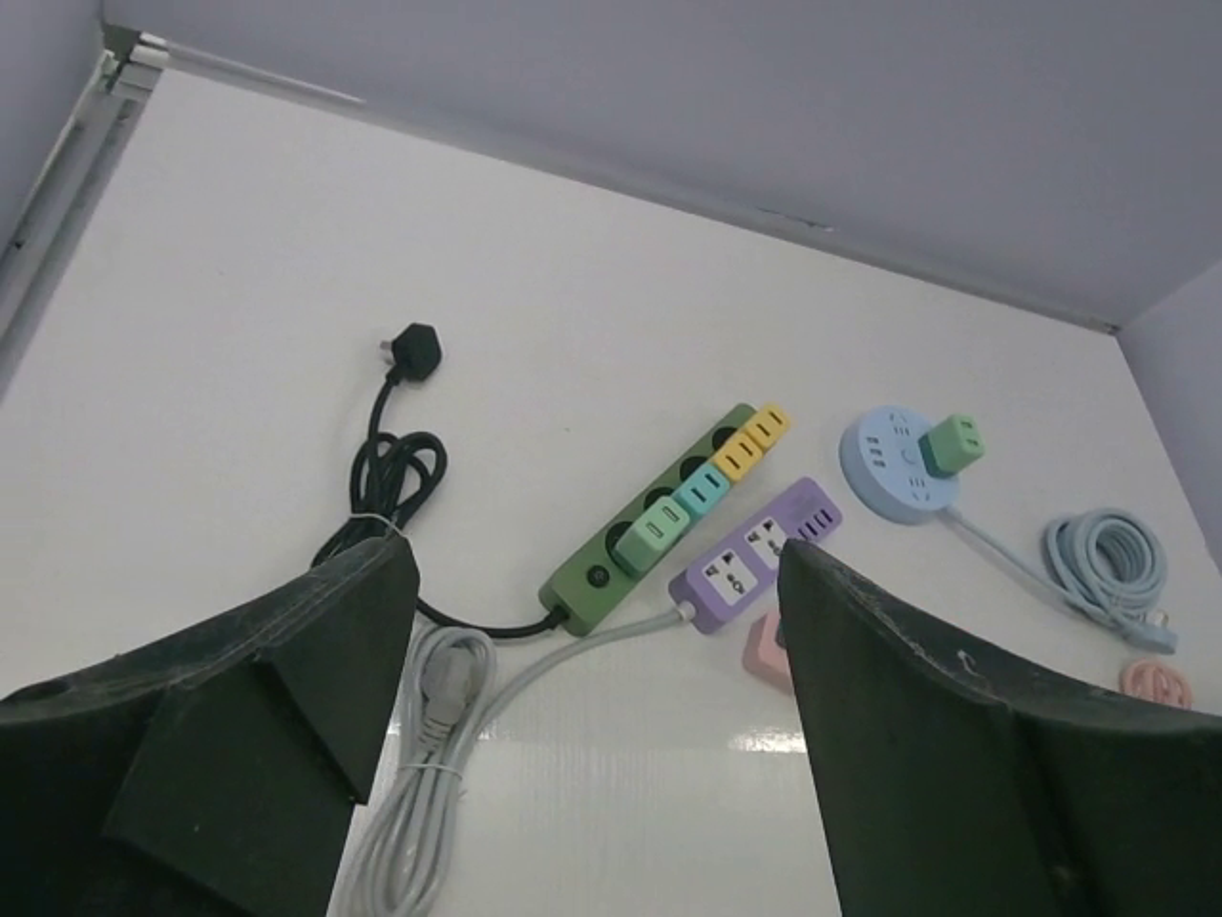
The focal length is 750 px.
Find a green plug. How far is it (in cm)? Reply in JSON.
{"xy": [951, 444], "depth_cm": 64.2}
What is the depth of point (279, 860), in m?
0.090
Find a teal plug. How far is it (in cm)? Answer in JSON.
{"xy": [659, 526], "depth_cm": 48.8}
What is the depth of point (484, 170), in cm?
70.5
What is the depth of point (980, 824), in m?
0.066
